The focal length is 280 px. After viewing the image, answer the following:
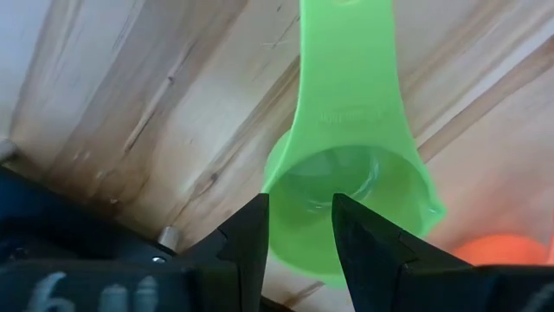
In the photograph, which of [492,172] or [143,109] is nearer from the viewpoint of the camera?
[143,109]

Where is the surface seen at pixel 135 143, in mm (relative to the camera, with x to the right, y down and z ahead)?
(-81, -8, 158)

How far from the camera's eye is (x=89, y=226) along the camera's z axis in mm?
158

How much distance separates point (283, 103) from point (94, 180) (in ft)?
0.409

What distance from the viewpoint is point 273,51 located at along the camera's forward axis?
0.135 metres

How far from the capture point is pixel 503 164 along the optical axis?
0.169 meters

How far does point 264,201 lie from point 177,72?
8.5 centimetres

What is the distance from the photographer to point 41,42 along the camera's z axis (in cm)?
13.1

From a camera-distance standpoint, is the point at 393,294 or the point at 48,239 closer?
the point at 393,294

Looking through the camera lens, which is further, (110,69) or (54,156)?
(54,156)

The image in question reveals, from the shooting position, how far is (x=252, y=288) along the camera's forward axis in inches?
2.82

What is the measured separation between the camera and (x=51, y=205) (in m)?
0.151

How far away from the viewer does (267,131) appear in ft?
0.512

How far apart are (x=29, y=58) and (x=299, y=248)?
0.526 ft

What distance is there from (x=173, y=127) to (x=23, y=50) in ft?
0.248

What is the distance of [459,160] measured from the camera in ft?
0.550

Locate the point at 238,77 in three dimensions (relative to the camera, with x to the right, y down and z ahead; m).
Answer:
(-0.020, -0.041, 0.141)
